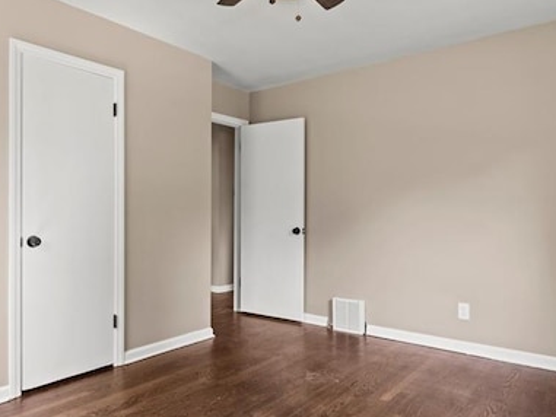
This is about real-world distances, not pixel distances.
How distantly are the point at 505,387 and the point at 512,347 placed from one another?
0.60 metres

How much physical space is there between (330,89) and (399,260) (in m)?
1.79

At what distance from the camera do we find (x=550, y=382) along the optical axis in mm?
3105

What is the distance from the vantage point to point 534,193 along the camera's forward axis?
342 cm

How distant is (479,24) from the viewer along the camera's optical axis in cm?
341

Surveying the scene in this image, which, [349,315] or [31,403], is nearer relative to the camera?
[31,403]

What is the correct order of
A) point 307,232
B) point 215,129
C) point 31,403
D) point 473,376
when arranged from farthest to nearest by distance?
point 215,129 → point 307,232 → point 473,376 → point 31,403

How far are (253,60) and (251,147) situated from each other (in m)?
1.10

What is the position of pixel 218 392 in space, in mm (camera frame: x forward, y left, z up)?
(2828, 380, -1162)

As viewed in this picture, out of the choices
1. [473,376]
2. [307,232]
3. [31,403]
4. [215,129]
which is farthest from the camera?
[215,129]

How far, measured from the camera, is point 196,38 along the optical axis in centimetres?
363

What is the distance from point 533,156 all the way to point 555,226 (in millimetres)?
532

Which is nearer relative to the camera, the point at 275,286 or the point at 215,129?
the point at 275,286

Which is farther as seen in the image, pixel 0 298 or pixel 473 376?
pixel 473 376

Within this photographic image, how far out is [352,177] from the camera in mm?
4368

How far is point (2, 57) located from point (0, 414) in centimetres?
208

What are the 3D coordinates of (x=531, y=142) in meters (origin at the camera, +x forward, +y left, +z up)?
(3.45, -1.87, 0.49)

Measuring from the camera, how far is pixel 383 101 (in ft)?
13.8

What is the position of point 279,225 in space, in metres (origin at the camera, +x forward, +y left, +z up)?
(4.79, -0.01, -0.18)

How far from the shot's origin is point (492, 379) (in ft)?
10.3

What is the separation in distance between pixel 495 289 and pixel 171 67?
3153 millimetres

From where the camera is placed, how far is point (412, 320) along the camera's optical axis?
399cm

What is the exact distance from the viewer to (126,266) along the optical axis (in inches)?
133
